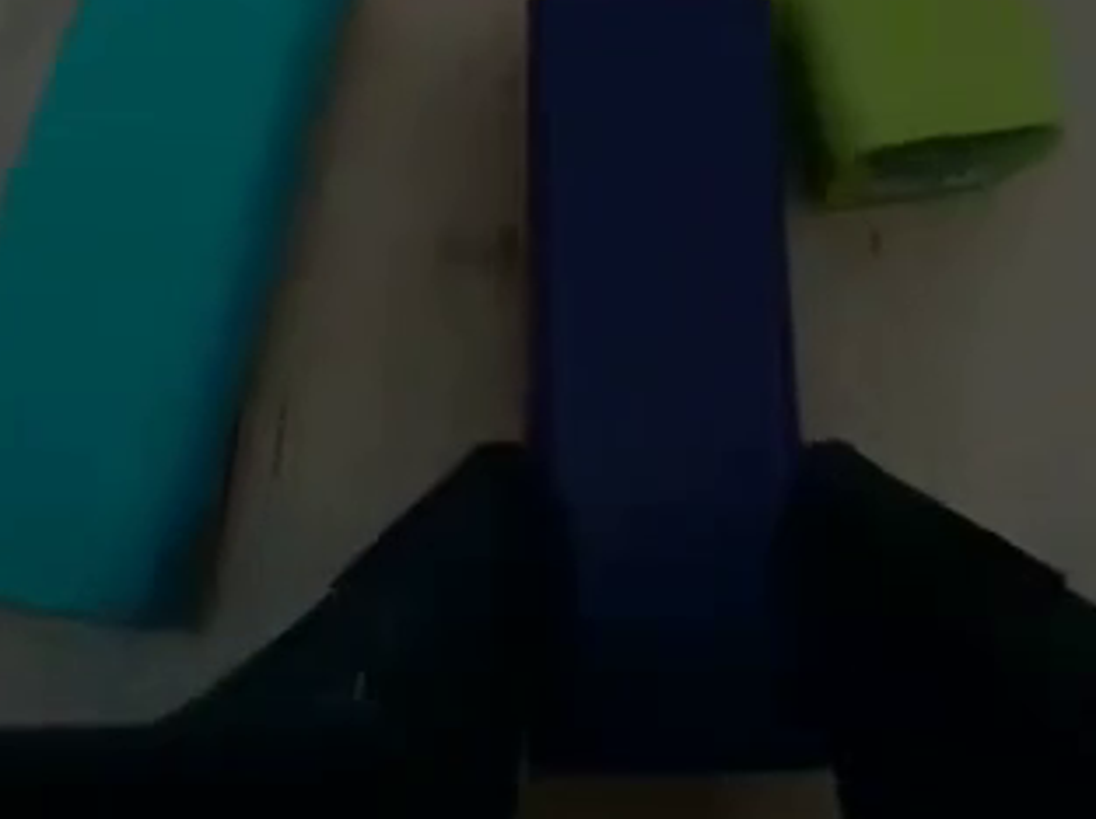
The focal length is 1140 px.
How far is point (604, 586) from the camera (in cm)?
9.1
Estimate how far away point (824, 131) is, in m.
0.111
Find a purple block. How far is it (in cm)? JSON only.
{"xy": [649, 330], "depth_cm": 9.8}
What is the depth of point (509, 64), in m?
0.122
